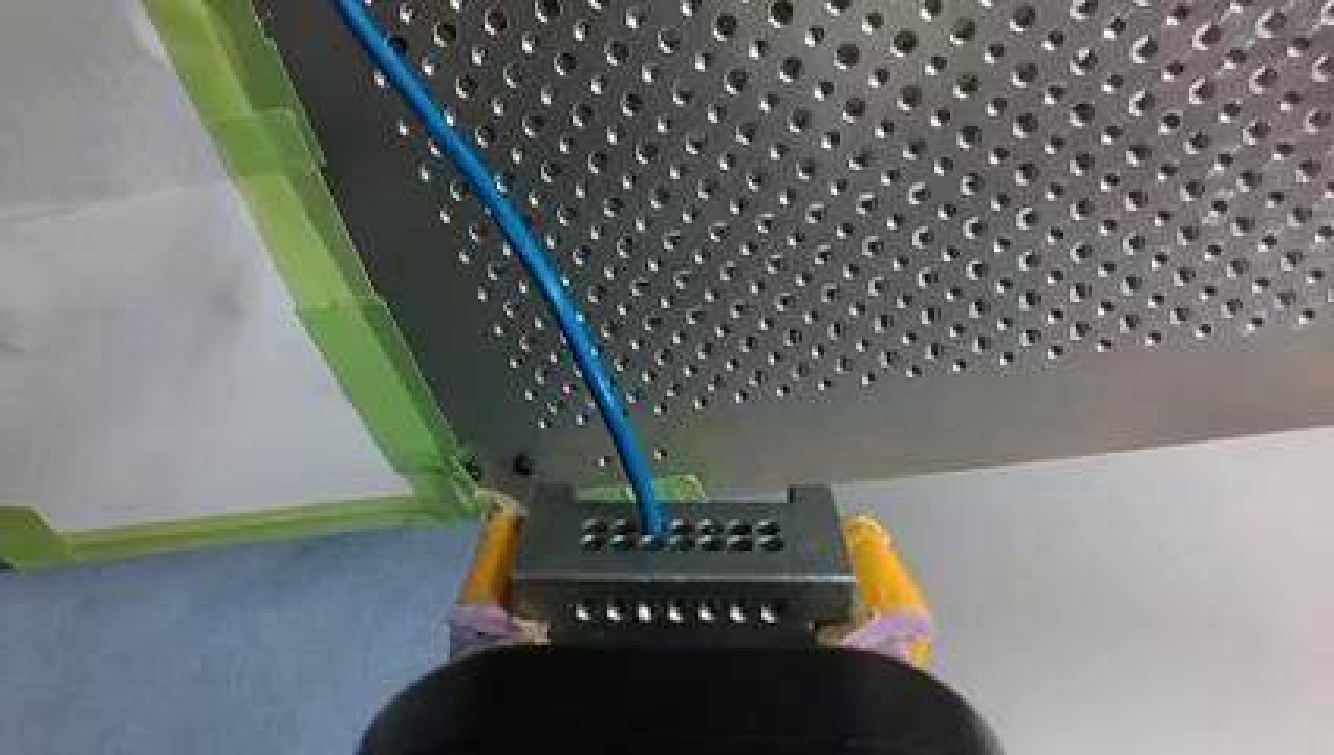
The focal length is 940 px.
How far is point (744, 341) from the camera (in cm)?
43.2
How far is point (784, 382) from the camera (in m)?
0.443
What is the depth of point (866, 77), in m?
0.345
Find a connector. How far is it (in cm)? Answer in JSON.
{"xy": [684, 558], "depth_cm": 12.5}
